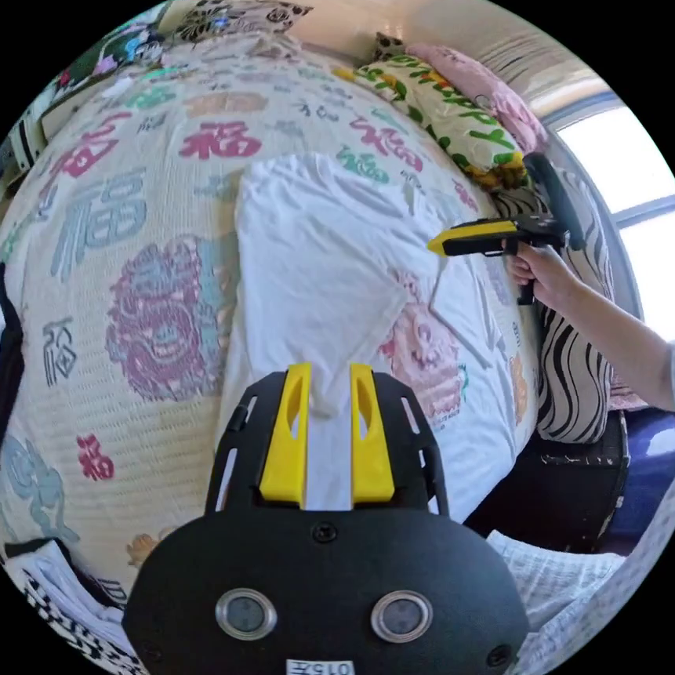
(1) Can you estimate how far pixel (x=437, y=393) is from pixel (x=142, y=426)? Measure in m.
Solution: About 0.382 m
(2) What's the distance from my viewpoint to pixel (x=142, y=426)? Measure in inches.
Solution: About 6.0 in
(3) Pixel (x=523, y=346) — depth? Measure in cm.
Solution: About 55.3 cm
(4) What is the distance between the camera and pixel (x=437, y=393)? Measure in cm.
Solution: About 31.4 cm
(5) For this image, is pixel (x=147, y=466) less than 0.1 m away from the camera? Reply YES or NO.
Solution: NO
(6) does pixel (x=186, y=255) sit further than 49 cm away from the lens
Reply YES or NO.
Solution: NO
